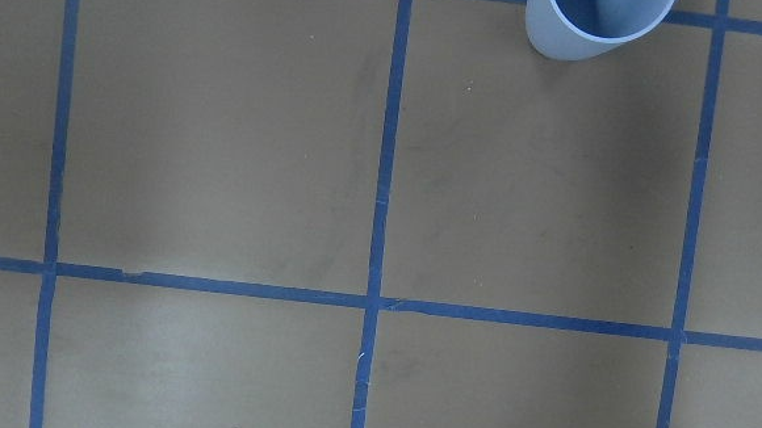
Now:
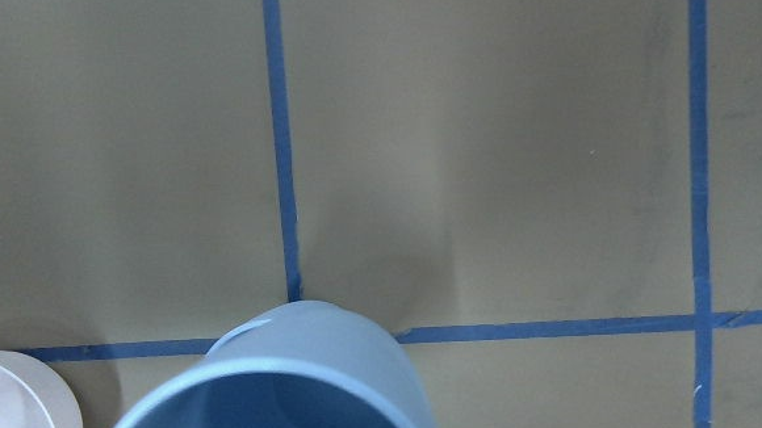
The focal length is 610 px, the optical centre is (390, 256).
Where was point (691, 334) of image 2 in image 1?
[362, 311]
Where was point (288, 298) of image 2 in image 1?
[47, 229]
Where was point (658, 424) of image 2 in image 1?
[329, 379]
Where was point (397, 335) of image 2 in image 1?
[131, 276]
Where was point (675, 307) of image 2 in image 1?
[353, 288]
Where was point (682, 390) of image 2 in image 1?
[350, 355]
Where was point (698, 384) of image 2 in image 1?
[362, 351]
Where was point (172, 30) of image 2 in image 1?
out of view
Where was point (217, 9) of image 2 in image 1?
out of view
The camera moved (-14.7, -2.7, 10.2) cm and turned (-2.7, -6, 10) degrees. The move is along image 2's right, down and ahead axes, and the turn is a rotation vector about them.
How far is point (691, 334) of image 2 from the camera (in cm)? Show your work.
In image 1: (362, 311)
Lens distortion: small
Without the rotation = (362, 311) rotated by (2.7, 6, -10) degrees = (433, 281)
Shift in x = 433 - 691 = -258 px
Pixels from centre = 433 - 390 = 43 px
Depth = (focal length × move right - pixels from centre × move ahead) / shift = (610 × (-14.7) - 43 × 10.2) / (-258) = (-8967 - 438.6) / (-258) = -9405.6 / (-258) = 36.5 cm
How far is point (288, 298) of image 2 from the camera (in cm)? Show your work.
In image 1: (47, 229)
Lens distortion: small
Without the rotation = (47, 229) rotated by (2.7, 6, -10) degrees = (124, 254)
Shift in x = 124 - 288 = -164 px
Pixels from centre = 124 - 390 = -266 px
Depth = (focal length × move right - pixels from centre × move ahead) / shift = (610 × (-14.7) - (-266) × 10.2) / (-164) = (-8967 - (-2713.2)) / (-164) = -6253.8 / (-164) = 38.1 cm
